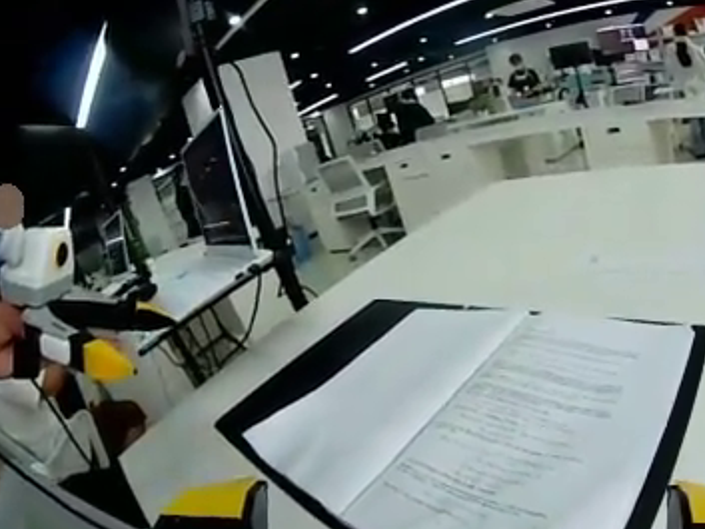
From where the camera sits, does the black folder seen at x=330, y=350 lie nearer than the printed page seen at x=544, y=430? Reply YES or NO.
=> NO
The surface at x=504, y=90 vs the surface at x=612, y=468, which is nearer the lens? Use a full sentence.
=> Between the surface at x=504, y=90 and the surface at x=612, y=468, the one that comes first in depth is the surface at x=612, y=468.
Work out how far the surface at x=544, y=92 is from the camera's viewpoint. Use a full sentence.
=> From the viewpoint of this photo, the surface at x=544, y=92 is 497.2 cm away.
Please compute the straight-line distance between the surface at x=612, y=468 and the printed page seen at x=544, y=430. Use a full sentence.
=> Measured point to point, the surface at x=612, y=468 and the printed page seen at x=544, y=430 are 6.7 cm apart.
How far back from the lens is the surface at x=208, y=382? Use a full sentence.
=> From the lens, the surface at x=208, y=382 is about 64.2 cm away.
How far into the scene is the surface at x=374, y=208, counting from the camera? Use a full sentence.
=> Relative to the camera, the surface at x=374, y=208 sits at a depth of 339.2 cm.
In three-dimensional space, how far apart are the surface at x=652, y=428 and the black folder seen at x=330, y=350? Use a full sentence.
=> As the crow flies, the surface at x=652, y=428 to the black folder seen at x=330, y=350 is 42.2 cm.
